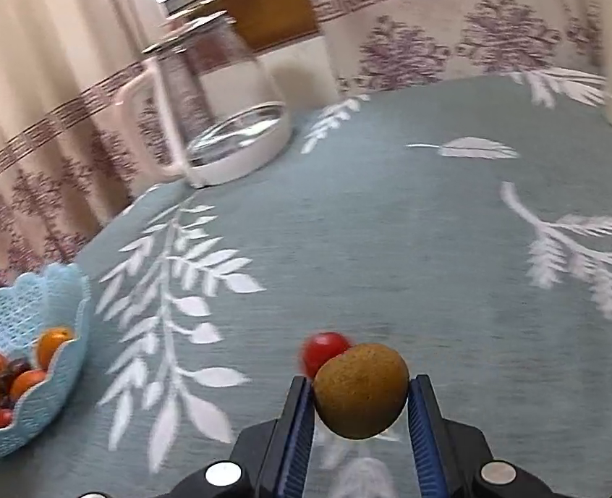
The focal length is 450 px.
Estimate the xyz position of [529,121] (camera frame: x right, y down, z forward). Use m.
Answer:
(0.207, -0.124, 0.370)

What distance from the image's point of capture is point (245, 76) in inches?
19.95

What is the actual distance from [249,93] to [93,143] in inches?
18.60

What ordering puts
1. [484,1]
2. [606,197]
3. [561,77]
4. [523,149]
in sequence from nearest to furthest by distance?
[606,197] → [523,149] → [561,77] → [484,1]

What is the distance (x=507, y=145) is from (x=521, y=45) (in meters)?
0.26

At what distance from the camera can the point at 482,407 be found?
177 mm

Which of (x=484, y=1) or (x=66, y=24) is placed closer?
(x=484, y=1)

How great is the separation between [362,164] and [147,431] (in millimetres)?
294

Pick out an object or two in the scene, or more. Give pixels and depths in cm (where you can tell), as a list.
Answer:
- small red tomato (325, 352)
- brown kiwi (362, 396): 11.0 cm
- glass kettle (221, 110)
- basket (3, 378): 29.4 cm

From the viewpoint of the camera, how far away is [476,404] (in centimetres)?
17.9

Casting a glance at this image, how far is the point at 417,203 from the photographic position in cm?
32.5

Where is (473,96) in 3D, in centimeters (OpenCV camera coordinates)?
(18.4, -17.5, 45.7)

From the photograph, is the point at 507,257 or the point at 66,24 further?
the point at 66,24

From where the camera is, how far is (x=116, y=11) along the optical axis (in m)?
0.63

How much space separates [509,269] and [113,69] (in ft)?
2.36

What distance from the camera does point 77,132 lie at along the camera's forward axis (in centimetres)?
78.4

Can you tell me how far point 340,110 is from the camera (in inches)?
22.10

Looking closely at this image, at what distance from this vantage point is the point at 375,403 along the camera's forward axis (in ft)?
0.36
